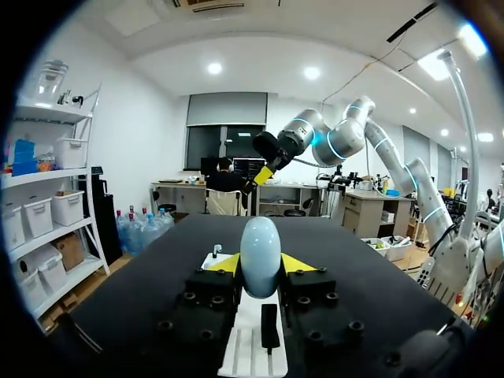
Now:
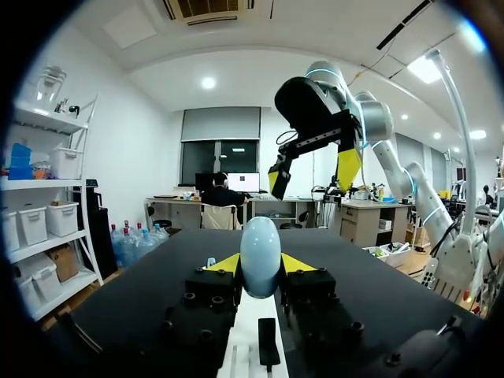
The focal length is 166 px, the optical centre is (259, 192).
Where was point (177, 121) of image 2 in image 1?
[183, 106]
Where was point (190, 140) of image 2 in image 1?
[195, 125]
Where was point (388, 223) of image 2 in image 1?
[391, 215]
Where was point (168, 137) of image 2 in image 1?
[173, 122]
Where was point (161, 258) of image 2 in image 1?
[169, 245]
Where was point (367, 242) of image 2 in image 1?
[369, 233]
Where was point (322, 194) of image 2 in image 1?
[327, 182]
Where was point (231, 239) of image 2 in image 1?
[235, 227]
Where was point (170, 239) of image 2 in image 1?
[174, 226]
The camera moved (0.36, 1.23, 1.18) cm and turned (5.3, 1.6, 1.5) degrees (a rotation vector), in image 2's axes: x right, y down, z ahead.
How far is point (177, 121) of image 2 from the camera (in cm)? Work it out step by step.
In image 1: (183, 106)
Lens distortion: too large to triangulate
Estimated depth: about 293.3 cm
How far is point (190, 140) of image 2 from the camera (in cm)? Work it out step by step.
In image 1: (195, 125)
Lens distortion: too large to triangulate
Estimated depth: about 299.2 cm
